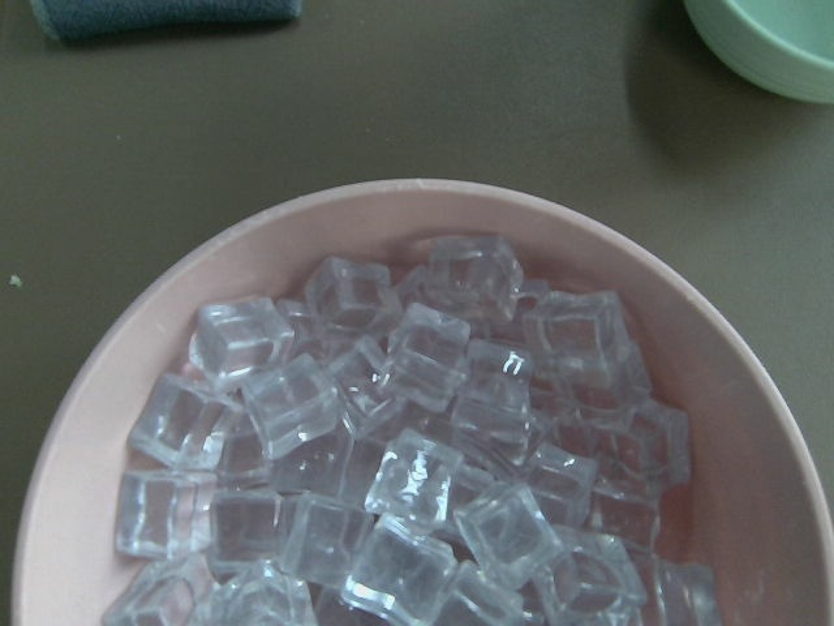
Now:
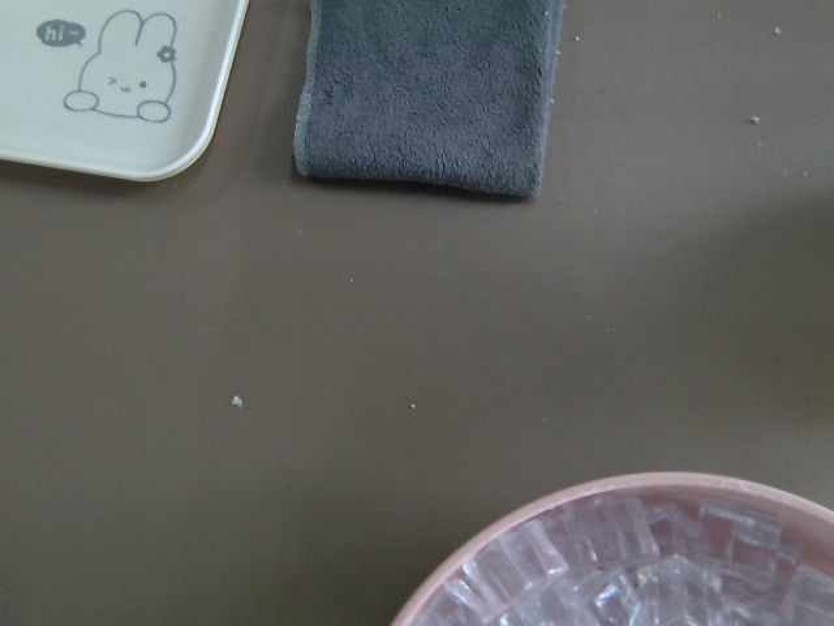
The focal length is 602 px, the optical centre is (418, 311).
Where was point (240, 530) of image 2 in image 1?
[30, 408]
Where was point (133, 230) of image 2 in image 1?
out of view
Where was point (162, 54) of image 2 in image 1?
out of view
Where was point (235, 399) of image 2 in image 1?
[13, 279]
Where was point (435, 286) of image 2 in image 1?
[205, 127]
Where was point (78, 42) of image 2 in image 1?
out of view
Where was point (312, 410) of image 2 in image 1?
[91, 274]
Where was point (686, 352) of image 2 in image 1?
[469, 146]
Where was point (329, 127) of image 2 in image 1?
out of view
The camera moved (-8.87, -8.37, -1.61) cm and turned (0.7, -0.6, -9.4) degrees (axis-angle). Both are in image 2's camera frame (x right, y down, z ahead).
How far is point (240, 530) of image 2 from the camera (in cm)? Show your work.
Match in image 1: (30, 408)
Lens distortion: small
Corrected for the turn = (30, 408) rotated by (-0.7, 0.6, 9.4) degrees = (27, 351)
Disparity in x = 27 − 240 = -213 px
Pixels from centre = 27 − 418 = -391 px
Depth = (focal length × move right − pixels from centre × move ahead) ÷ disparity = (602 × (-8.87) − (-391) × (-1.61)) ÷ (-213) = (-5339.74 − 629.51) ÷ (-213) = -5969.25 ÷ (-213) = 28.0 cm
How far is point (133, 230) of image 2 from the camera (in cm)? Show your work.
Match in image 1: out of view, so can't triangulate
Estimated depth ≈ 30.9 cm
